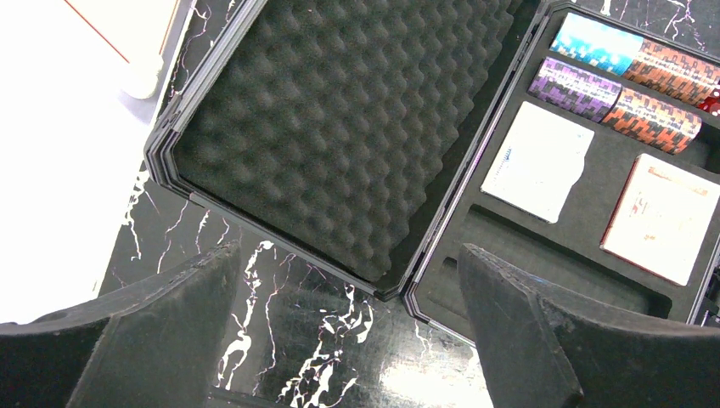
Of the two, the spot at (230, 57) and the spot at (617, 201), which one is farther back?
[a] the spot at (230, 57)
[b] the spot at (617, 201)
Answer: b
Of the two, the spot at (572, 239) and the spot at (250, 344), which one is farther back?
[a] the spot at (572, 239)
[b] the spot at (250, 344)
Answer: b
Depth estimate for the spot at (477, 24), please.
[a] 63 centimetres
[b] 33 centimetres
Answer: b
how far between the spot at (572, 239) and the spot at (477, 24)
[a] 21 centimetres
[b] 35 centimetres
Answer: a
